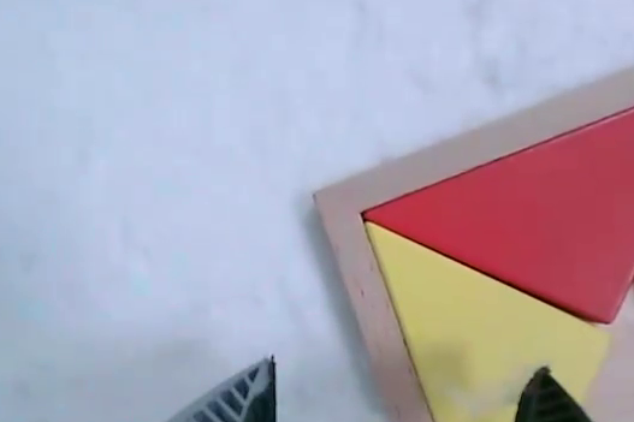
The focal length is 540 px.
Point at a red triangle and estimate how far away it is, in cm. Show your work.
Pixel: (535, 223)
Edge pixels: (526, 149), (593, 321)
Apparent span = sqrt((593 - 526)^2 + (321 - 149)^2) = 185 px
True span ≈ 4.5 cm
Distance from the camera = focal length * true span / apparent span = 540 * 4.5 / 185 = 13.1 cm
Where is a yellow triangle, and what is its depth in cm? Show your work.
Pixel: (487, 342)
Edge pixels: (424, 393), (604, 329)
Apparent span = sqrt((604 - 424)^2 + (393 - 329)^2) = 191 px
True span ≈ 4.7 cm
Distance from the camera = focal length * true span / apparent span = 540 * 4.7 / 191 = 13.3 cm
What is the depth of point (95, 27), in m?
0.16
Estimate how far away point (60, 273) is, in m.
0.16
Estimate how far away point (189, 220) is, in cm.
15.6
